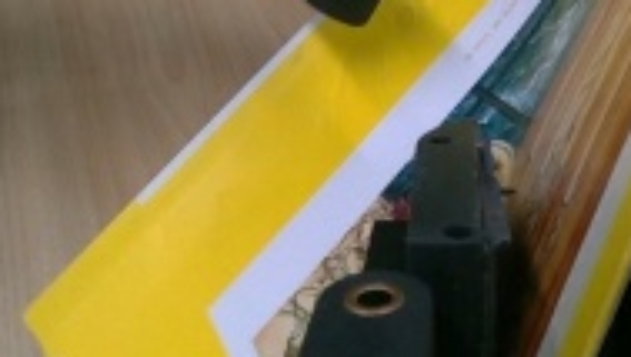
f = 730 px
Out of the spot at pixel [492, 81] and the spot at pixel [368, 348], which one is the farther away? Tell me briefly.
I think the spot at pixel [492, 81].

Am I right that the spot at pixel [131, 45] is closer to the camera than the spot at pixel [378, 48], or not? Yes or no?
no

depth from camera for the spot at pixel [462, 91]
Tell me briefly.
Approximately 5.7 inches.

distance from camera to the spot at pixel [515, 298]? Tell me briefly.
About 3.2 inches.

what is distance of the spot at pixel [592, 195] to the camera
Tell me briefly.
About 2.9 inches from the camera.

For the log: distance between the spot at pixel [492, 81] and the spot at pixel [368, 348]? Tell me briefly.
approx 3.4 inches

